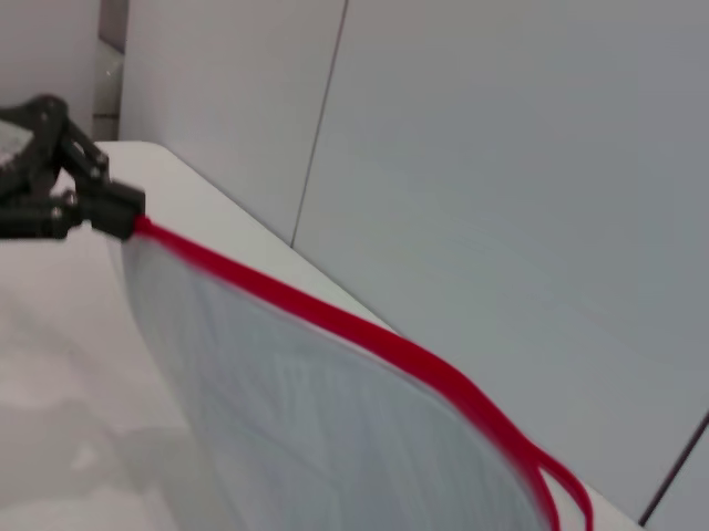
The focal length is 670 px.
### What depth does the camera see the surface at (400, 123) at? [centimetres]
about 53.6 centimetres

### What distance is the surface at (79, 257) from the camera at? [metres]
about 0.555 metres

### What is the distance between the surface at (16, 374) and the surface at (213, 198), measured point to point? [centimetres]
about 33.0 centimetres

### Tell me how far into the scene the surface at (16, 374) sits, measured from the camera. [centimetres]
about 42.4 centimetres

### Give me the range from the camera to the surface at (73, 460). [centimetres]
about 37.9 centimetres

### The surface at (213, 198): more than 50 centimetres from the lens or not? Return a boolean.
true

